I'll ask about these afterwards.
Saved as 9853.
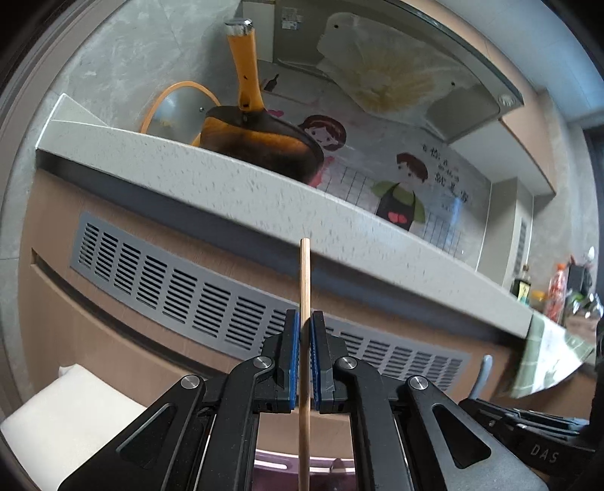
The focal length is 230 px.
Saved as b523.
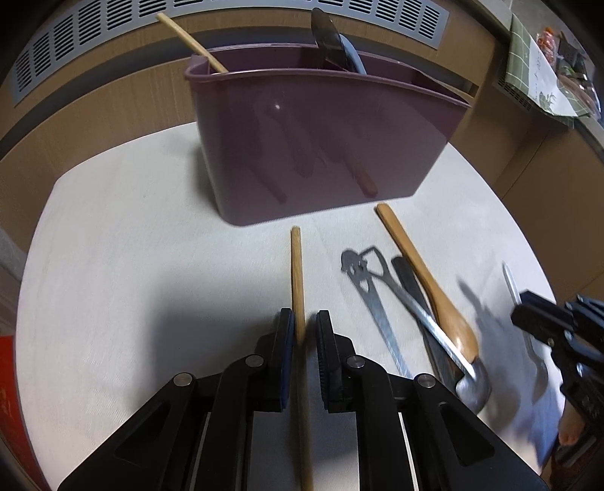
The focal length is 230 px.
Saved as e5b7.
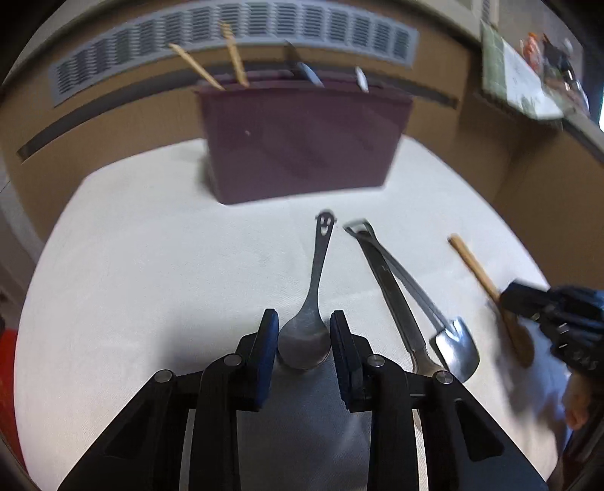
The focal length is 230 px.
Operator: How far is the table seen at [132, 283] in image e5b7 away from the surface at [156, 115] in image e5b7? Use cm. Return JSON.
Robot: {"result_cm": 25.5}
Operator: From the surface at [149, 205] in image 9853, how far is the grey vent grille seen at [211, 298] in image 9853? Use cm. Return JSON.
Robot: {"result_cm": 12.2}
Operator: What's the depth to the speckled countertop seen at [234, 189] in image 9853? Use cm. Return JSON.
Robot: {"result_cm": 19.4}
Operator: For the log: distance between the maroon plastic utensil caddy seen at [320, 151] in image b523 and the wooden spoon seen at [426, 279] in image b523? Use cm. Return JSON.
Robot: {"result_cm": 11.1}
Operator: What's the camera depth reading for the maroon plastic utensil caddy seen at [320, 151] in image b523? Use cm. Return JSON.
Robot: {"result_cm": 12.0}
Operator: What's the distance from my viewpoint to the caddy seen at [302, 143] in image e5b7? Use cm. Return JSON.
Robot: {"result_cm": 17.0}
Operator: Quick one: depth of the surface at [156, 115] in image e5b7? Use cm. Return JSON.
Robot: {"result_cm": 23.8}
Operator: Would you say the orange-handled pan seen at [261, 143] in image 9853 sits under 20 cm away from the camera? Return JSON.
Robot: {"result": false}
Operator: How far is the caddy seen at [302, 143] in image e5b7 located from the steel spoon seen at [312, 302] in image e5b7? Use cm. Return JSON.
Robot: {"result_cm": 12.1}
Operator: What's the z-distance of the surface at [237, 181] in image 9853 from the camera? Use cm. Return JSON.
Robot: {"result_cm": 19.4}
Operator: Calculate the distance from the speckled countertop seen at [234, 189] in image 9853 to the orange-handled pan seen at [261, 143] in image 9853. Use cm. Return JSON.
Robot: {"result_cm": 23.3}
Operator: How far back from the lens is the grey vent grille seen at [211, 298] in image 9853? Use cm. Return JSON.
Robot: {"result_cm": 21.7}
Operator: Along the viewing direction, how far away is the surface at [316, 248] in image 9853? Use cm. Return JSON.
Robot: {"result_cm": 20.5}
